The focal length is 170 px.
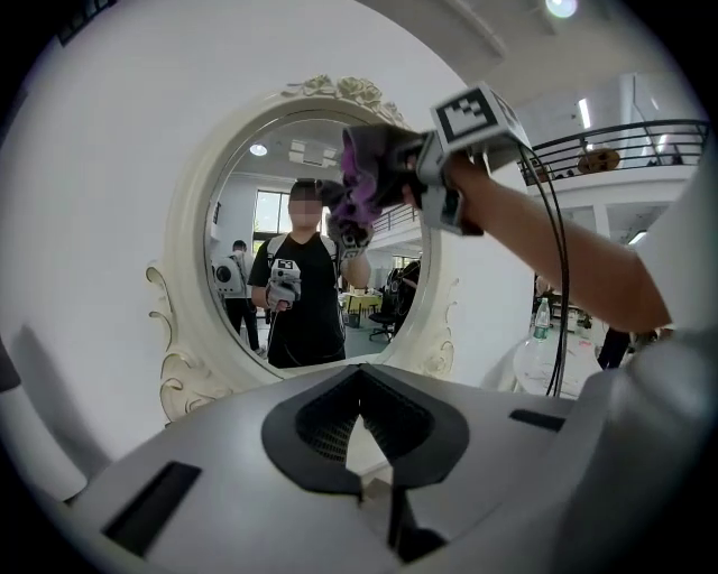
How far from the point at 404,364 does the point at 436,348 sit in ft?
0.346

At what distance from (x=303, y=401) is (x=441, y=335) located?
41.2 cm

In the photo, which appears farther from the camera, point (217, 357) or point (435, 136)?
point (217, 357)

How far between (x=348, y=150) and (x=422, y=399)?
28.9 centimetres

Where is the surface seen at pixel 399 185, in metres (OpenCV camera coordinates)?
(0.067, -0.161, 0.245)

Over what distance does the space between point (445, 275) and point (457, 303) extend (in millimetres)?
94

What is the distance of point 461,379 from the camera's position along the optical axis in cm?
46.1

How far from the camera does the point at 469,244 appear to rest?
1.360ft

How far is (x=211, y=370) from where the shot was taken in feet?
0.614

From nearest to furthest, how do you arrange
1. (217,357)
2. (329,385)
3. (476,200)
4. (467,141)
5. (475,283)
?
(329,385)
(467,141)
(476,200)
(217,357)
(475,283)

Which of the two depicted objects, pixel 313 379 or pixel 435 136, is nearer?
pixel 313 379

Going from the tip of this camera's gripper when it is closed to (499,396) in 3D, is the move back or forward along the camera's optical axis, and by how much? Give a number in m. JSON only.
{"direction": "back", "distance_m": 0.056}

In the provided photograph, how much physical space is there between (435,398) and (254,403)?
80 millimetres

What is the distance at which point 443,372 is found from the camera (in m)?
0.401

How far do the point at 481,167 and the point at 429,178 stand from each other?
0.072 meters

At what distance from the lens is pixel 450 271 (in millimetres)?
381

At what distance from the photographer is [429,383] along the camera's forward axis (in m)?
0.077

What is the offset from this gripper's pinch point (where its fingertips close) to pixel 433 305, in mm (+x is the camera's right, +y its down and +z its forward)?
(164, -8, 255)

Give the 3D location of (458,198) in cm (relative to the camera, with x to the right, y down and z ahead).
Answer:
(11.1, -9.6, 16.0)

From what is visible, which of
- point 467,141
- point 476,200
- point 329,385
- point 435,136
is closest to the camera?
point 329,385

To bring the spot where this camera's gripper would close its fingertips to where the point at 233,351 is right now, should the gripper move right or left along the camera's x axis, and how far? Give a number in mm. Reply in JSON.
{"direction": "left", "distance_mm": 192}

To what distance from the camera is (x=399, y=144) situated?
0.203 meters

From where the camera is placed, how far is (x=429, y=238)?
0.392 metres

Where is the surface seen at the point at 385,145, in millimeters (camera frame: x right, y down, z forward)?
(39, -203, 201)

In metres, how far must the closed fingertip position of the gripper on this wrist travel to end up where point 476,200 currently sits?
0.199

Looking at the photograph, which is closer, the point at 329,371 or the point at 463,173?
the point at 329,371

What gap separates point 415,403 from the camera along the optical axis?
6.1 cm
